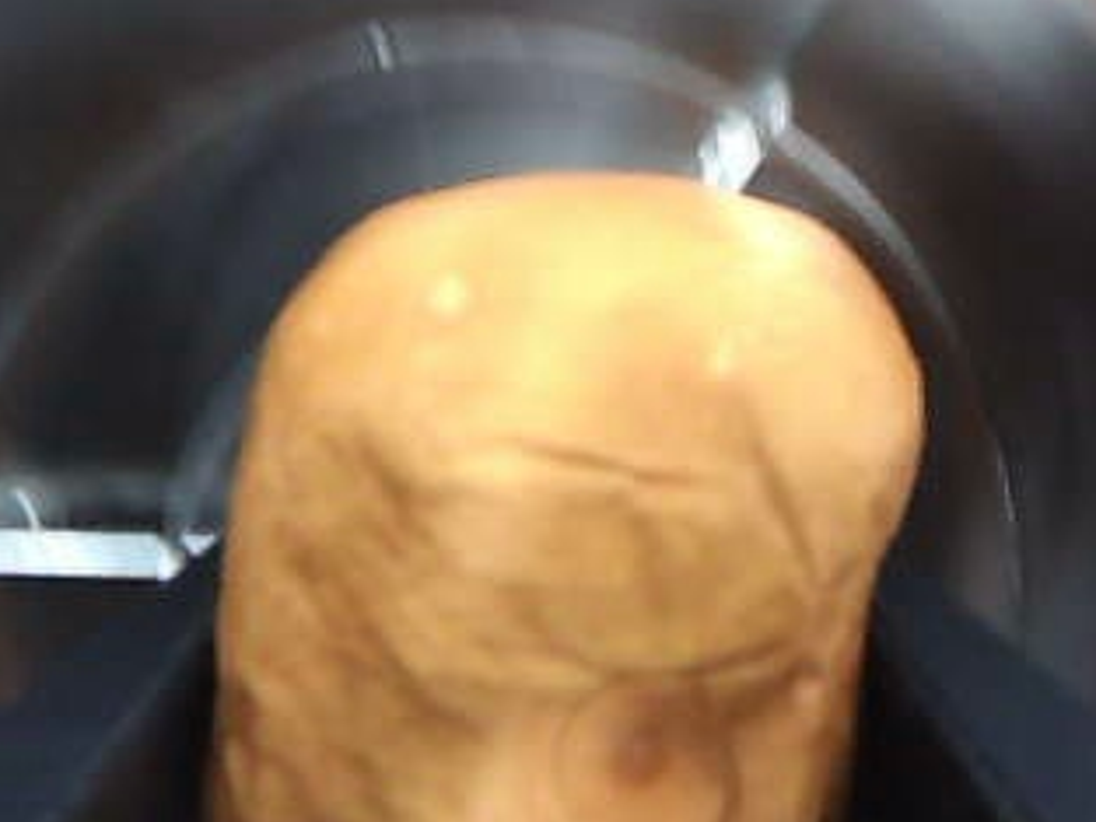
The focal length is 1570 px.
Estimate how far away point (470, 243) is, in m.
0.09
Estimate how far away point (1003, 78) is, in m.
0.13
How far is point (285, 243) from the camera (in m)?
0.15
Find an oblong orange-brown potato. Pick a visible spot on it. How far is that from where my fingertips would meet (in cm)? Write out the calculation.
Where the fingertips would meet: at (534, 586), depth: about 12.3 cm
Oblong orange-brown potato: at (583, 442), depth: about 8.7 cm
Ahead = object depth - fingertip depth = 8.7 - 12.3 = -3.6 cm
Right of the fingertips: about 0.2 cm
Down from the fingertips: about -1.7 cm
Distance = sqrt(ahead^2 + right^2 + down^2) = sqrt((-3.6)^2 + 0.2^2 + (-1.7)^2) = 4.0 cm
